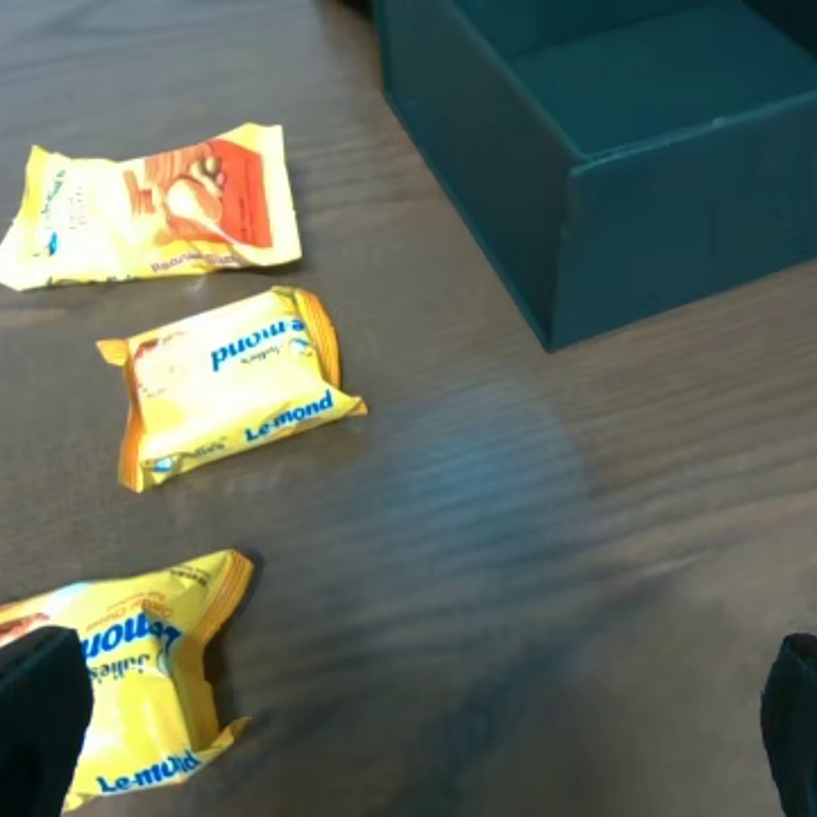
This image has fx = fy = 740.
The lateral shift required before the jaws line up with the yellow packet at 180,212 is 91 mm left.
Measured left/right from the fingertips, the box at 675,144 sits 71 mm right.
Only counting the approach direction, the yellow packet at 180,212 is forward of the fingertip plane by 214 mm.
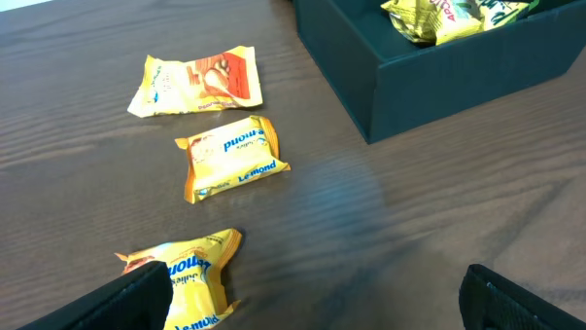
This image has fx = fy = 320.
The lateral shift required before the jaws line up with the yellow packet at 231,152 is 61 mm left.
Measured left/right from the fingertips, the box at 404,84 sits 64 mm right.
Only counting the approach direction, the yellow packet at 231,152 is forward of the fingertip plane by 149 mm.
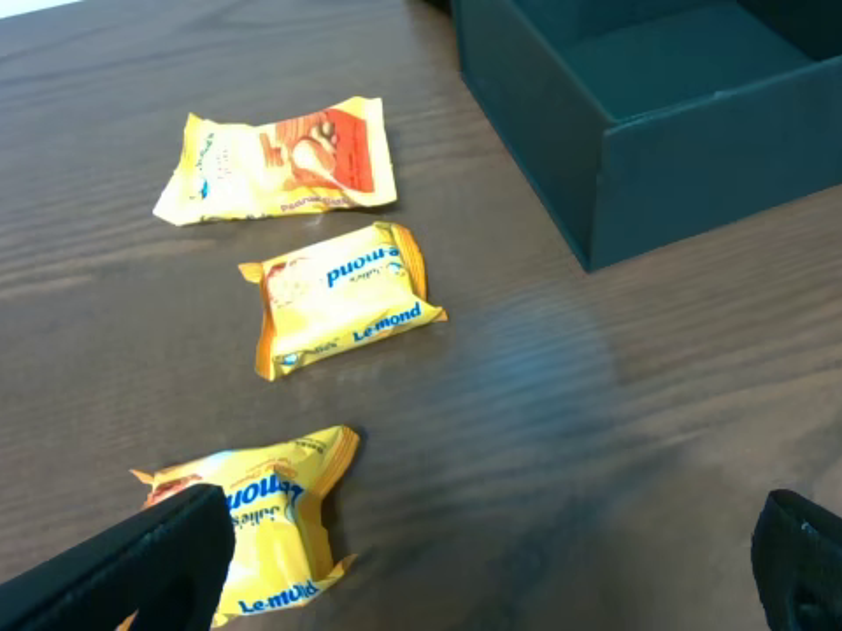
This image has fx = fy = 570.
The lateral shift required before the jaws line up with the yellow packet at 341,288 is 61 mm left.
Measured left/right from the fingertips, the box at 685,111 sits 71 mm right.
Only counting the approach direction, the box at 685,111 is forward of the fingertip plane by 144 mm.
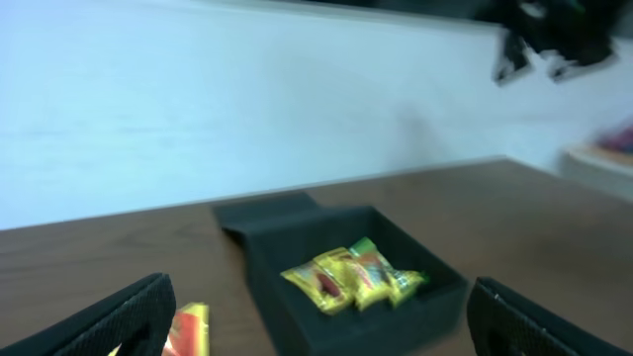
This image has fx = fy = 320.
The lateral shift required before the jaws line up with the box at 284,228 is 46 mm left.
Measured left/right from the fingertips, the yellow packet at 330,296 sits 15 mm right.
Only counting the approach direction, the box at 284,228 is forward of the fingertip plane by 282 mm.
